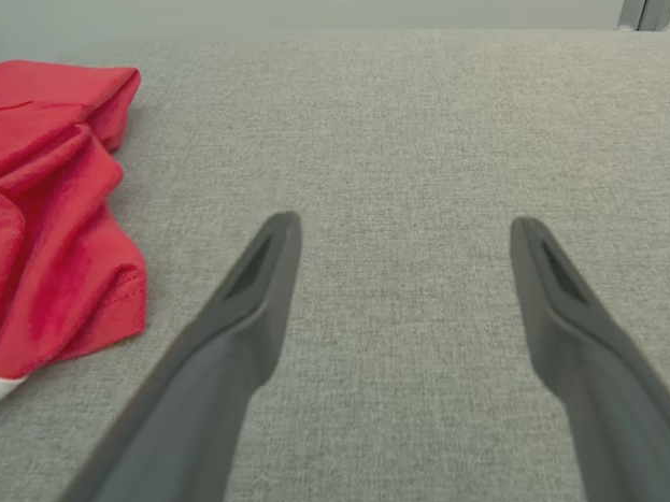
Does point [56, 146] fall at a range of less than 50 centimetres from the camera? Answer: yes
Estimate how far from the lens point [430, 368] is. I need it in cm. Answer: 17.2 centimetres
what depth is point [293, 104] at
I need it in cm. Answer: 29.5 centimetres
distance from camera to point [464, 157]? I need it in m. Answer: 0.244 metres
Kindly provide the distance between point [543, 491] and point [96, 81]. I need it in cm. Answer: 26.2 centimetres
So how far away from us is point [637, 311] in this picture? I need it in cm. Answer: 17.7 centimetres
